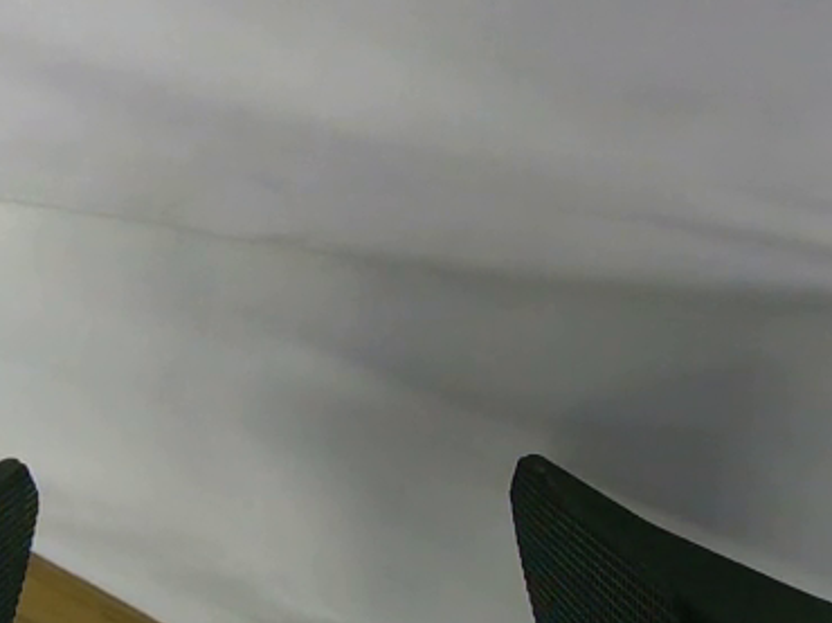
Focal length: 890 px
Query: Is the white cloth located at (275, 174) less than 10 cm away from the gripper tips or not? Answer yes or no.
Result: yes
